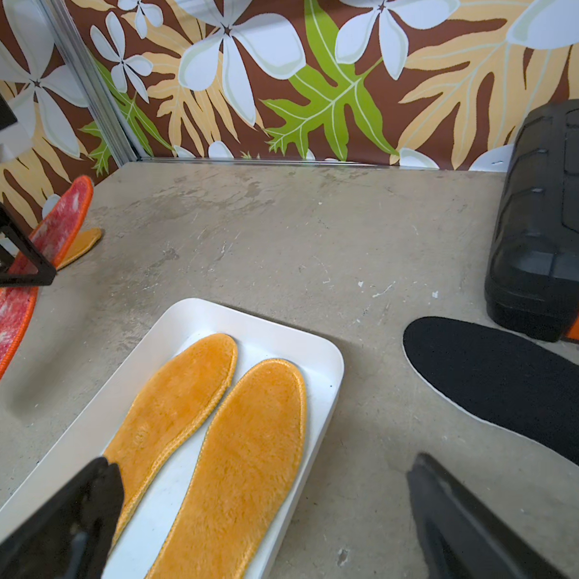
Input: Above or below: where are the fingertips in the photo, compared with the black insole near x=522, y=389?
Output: Below.
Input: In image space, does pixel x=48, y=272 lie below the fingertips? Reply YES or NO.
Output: NO.
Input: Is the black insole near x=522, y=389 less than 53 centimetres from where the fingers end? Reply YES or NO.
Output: YES.
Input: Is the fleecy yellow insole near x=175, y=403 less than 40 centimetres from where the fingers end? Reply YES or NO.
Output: YES.
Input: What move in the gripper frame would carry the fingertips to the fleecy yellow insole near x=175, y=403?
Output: Left by 7.6 centimetres, then down by 12.5 centimetres, then forward by 15.2 centimetres.
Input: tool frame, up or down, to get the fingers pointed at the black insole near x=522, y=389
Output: Down.
